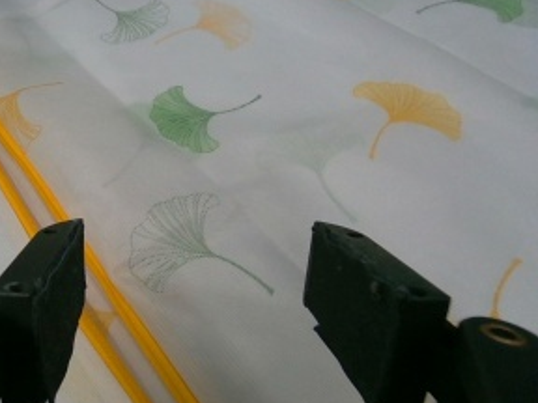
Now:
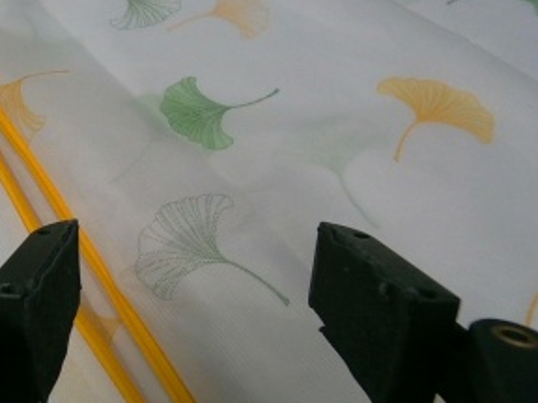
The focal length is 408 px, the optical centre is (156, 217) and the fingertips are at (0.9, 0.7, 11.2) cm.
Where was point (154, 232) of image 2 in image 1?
[146, 229]
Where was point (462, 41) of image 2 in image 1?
[431, 47]
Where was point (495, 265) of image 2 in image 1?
[466, 254]
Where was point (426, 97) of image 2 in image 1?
[399, 99]
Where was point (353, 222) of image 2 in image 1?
[334, 217]
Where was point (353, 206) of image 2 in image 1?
[333, 202]
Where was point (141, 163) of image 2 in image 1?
[132, 167]
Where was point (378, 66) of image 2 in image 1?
[352, 71]
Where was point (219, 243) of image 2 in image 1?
[207, 238]
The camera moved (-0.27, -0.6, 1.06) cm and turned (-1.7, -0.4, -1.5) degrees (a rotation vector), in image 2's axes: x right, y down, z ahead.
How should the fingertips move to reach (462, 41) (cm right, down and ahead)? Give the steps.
In image 1: (431, 47)
Lens distortion: small
With the camera's turn undone = (431, 47) rotated by (1.7, 0.4, 1.5) degrees = (443, 39)
Disparity in x = 443 - 462 = -19 px
Pixels from centre = 443 - 156 = 287 px
Depth = (focal length * move right - pixels from centre * move ahead) / disparity = (408 * (-0.27) - 287 * 1.06) / (-19) = (-110.16 - 304.22) / (-19) = -414.38 / (-19) = 21.8 cm
Right of the camera ≈ 16.6 cm
Down from the camera ≈ -9.5 cm
From the fingertips = (right, down, depth) - fingertips = (16.6, -9.5, 21.8) - (0.9, 0.7, 11.2) = (15.7, -10.2, 10.6) cm
Is that point where the fingertips would close? no
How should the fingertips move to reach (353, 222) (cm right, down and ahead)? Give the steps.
In image 1: (334, 217)
Lens distortion: small, but there's too little parallax to triangulate reliably
Estimated depth ≈ 16.9 cm
Right of the camera = (x - centre x) * depth / focal length = (353 - 156) * 16.9 / 408 = 8.2 cm
Down from the camera = (y - centre y) * depth / focal length = (222 - 217) * 16.9 / 408 = 0.2 cm
From the fingertips = (right, down, depth) - fingertips = (8.2, 0.2, 16.9) - (0.9, 0.7, 11.2) = (7.3, -0.5, 5.7) cm
Is that point where the fingertips would close? no
